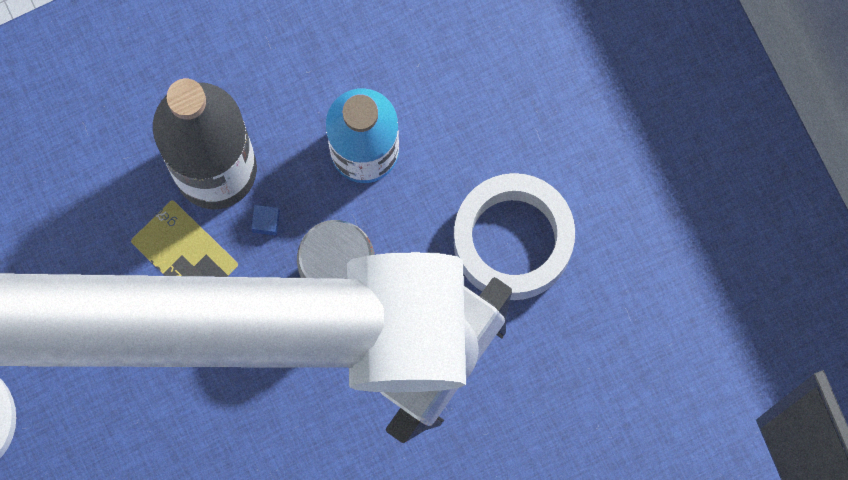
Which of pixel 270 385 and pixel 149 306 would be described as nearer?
pixel 149 306

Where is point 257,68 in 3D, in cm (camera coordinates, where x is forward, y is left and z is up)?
(243.7, 15.2, 15.7)

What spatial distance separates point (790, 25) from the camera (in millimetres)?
2432

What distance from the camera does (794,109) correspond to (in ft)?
7.973

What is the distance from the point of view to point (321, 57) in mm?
2438

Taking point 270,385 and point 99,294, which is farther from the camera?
point 270,385

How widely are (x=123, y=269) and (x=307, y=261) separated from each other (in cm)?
23.0

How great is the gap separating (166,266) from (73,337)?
0.670 meters

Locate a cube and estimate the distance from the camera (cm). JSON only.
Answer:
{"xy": [265, 220], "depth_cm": 239.2}

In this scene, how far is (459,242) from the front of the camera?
2362mm

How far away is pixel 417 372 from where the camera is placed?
1790 millimetres

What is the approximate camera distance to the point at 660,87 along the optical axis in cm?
243.4

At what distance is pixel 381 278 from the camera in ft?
5.919

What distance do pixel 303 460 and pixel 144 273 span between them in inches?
8.75

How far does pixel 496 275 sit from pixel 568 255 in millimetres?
66

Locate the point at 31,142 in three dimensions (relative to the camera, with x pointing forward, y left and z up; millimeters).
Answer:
(2426, 357, 89)

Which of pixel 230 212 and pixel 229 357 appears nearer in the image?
pixel 229 357

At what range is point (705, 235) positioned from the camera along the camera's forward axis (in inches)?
94.93
